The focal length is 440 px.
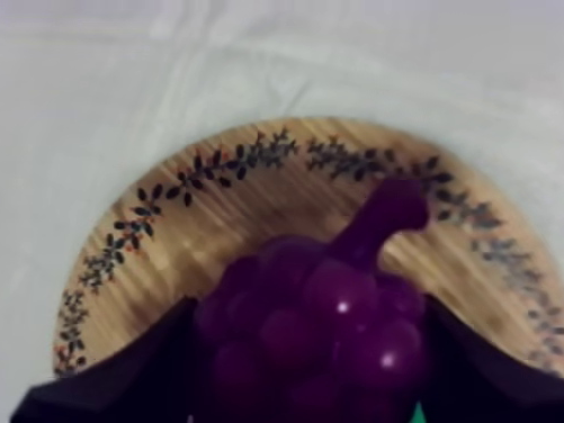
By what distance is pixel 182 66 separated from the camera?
10.73 inches

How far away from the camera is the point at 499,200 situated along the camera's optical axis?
0.22 meters

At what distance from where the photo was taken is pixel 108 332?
0.790 feet

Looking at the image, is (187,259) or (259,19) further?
(259,19)

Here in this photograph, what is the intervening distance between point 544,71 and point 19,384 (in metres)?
0.42

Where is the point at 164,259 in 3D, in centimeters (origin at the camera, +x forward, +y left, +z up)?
(24.4, 6.7, -2.7)

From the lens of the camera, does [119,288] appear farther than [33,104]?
No

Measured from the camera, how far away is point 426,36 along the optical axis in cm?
25.2

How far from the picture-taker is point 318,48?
26.1 centimetres

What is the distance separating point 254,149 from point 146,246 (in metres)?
0.08

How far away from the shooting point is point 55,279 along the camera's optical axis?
261 millimetres

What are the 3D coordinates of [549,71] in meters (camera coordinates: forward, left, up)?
(0.237, -0.174, 0.094)

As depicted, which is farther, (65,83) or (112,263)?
(65,83)

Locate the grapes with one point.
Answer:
(316, 331)

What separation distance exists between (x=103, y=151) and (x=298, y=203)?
137 millimetres

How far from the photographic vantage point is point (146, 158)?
0.867ft

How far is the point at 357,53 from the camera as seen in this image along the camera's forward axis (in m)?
0.26

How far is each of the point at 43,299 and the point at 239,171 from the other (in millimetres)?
161
